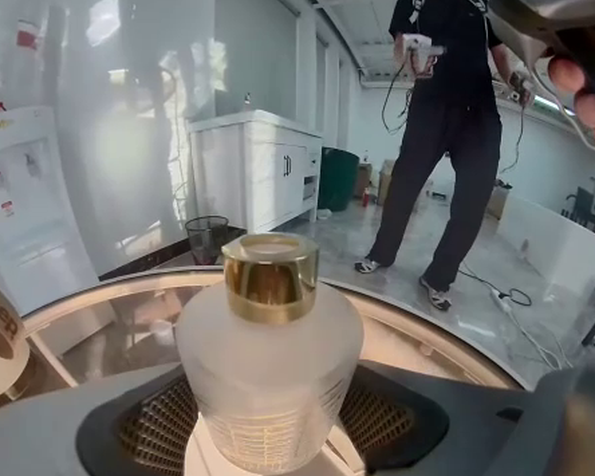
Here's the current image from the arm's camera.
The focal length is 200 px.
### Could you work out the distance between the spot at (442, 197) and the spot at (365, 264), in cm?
439.9 centimetres.

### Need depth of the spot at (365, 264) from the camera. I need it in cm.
115.5 centimetres.

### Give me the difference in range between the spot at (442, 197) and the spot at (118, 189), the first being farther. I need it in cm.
346.8 centimetres.

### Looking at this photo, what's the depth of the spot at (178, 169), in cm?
107.2 centimetres.

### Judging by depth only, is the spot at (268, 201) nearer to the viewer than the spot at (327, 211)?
Yes.

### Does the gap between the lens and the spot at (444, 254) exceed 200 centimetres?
No.

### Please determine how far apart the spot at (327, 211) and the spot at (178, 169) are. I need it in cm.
143.6 centimetres.

